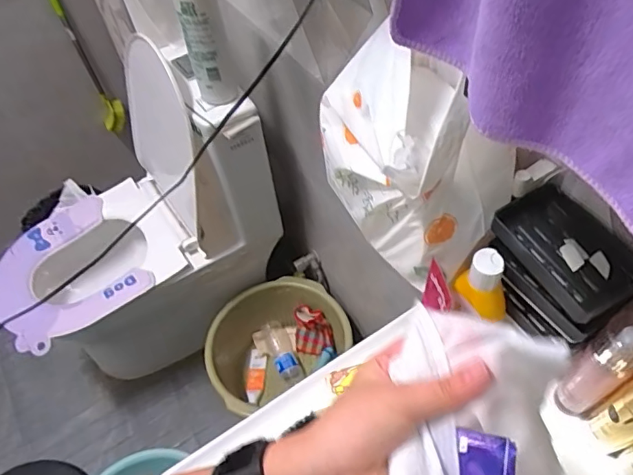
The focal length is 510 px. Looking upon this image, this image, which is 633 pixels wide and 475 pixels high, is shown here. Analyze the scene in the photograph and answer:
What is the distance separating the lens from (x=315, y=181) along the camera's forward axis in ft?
3.96

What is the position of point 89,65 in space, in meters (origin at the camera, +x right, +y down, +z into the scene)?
(-0.691, -0.523, 1.630)

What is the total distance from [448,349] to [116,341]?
1404 mm

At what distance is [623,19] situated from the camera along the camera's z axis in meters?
0.25

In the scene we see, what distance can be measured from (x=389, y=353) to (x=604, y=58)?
0.667 feet

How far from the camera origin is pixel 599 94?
273 mm

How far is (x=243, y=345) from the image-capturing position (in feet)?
4.96

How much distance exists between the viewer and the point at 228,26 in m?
0.95

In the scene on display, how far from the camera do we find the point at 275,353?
1.48 m

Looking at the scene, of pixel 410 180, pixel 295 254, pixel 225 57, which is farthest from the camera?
pixel 295 254

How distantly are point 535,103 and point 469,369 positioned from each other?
0.16 meters

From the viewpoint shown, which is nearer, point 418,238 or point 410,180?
point 410,180

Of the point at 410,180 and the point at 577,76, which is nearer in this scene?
the point at 577,76

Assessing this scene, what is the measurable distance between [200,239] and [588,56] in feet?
3.71

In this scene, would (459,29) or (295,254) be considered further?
(295,254)

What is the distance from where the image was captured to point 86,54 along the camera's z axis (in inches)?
63.43

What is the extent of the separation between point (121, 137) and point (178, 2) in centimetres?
102.5

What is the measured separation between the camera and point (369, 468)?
10.76 inches

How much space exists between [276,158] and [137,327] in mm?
651

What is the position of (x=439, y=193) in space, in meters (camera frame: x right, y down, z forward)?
(0.113, -0.040, 0.467)

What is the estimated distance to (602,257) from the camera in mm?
462

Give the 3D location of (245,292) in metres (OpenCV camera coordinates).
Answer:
(-0.196, 0.155, 1.441)

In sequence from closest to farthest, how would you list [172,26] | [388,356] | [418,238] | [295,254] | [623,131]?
[623,131] → [388,356] → [418,238] → [172,26] → [295,254]
